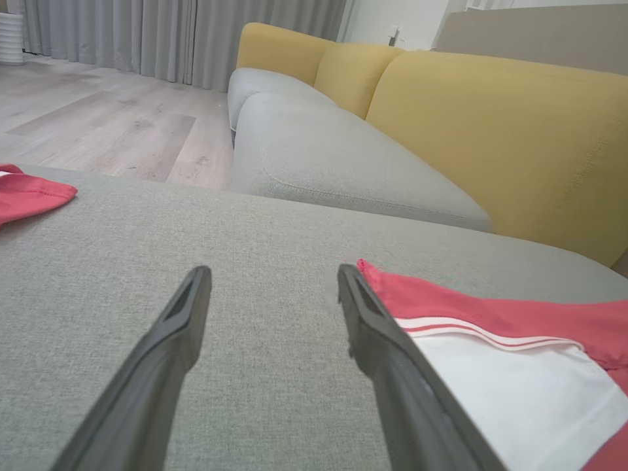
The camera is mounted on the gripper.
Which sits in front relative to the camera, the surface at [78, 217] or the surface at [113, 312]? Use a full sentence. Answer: Comparing how far the surface at [78, 217] and the surface at [113, 312] are from the camera, the nearer is the surface at [113, 312].
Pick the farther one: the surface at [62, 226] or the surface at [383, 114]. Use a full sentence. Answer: As for the surface at [62, 226] and the surface at [383, 114], the farther away is the surface at [383, 114].
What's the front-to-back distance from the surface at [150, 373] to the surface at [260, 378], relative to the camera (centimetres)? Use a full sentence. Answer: The surface at [260, 378] sits deeper in the scene than the surface at [150, 373], by 12.4 centimetres.
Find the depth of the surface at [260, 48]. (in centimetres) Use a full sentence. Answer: The depth of the surface at [260, 48] is 254.5 centimetres.
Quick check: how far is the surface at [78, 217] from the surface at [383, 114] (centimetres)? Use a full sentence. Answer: The surface at [383, 114] lies at a distance from the surface at [78, 217] of about 142.7 centimetres.
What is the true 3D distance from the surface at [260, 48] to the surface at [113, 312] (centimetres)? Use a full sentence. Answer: The segment joining the surface at [260, 48] and the surface at [113, 312] has a length of 282.7 centimetres.
